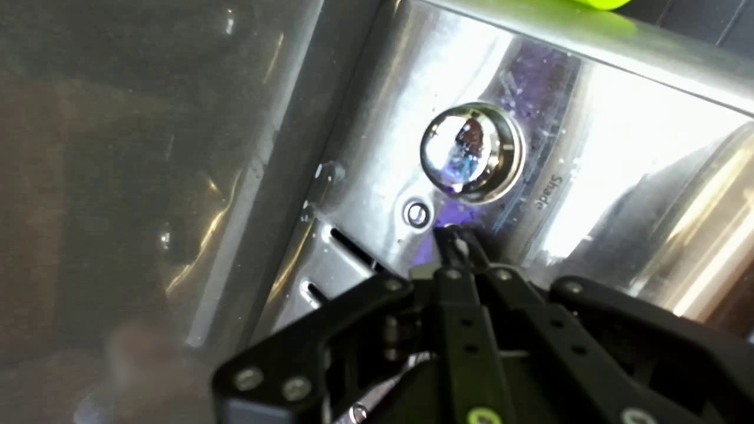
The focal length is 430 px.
Say the depth of the round chrome knob at (472, 142). (Unit: inches)
6
Is the breadth of the round chrome knob at (472, 142) smaller than 0.65 inches? Return a boolean.
false
